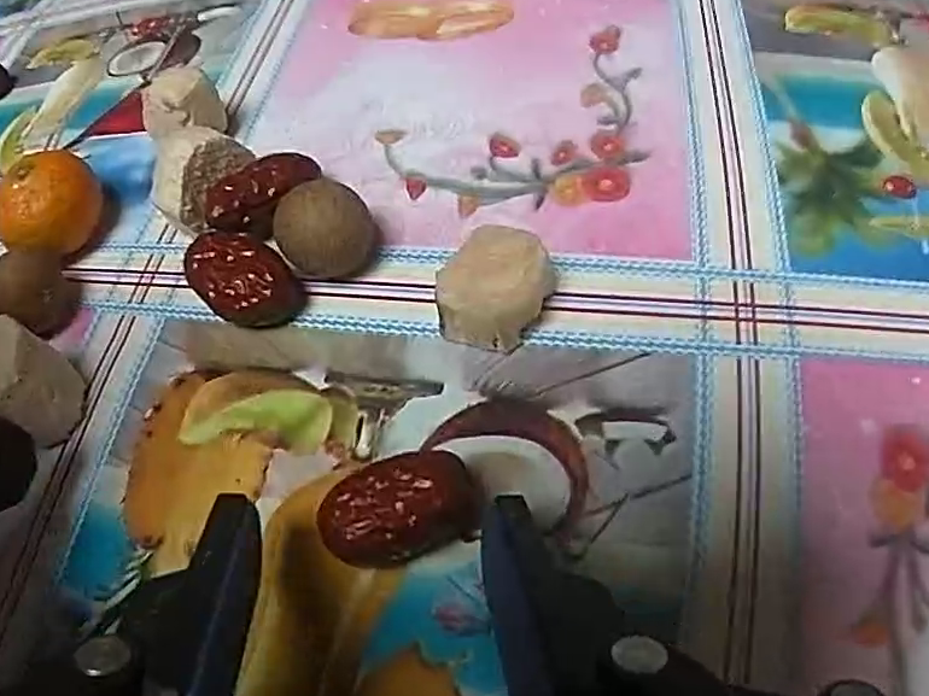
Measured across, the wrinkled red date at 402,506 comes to 0.7 inches.
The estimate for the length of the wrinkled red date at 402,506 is 1.1 inches.
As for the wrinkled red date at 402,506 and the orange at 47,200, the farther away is the orange.
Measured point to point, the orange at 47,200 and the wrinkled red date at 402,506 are 5.0 inches apart.
